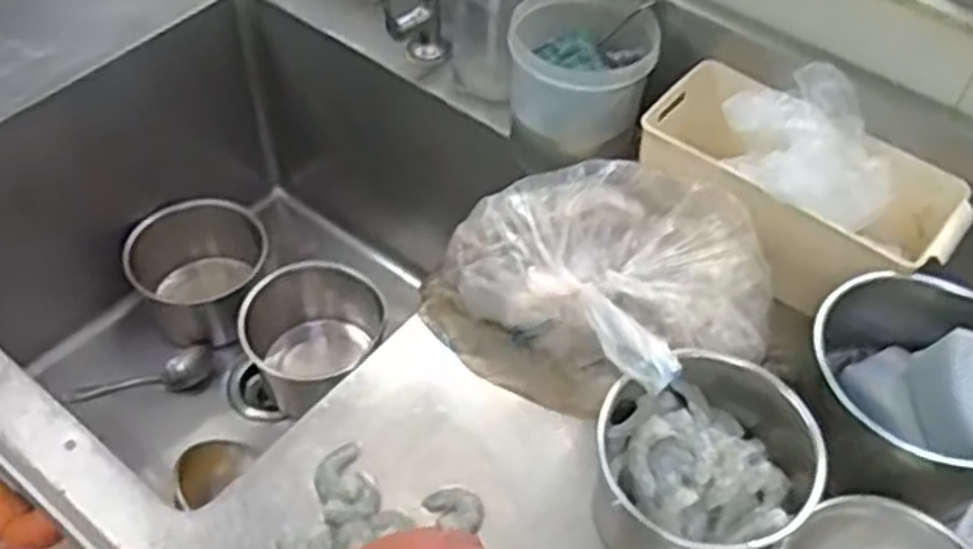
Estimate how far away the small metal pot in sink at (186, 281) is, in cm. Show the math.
Edge pixels: (192, 199), (192, 345)
True span ≈ 20.5 cm
Span in pixels = 345 - 199 = 146 px
Focal length ≈ 920 px
Depth = focal length · true span / span in pixels = 920 · 20.5 / 146 = 129.2 cm
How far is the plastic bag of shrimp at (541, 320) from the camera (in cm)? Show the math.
Edge pixels: (422, 287), (771, 287)
True span ≈ 30.4 cm
Span in pixels = 771 - 422 = 349 px
Depth = focal length · true span / span in pixels = 920 · 30.4 / 349 = 80.1 cm
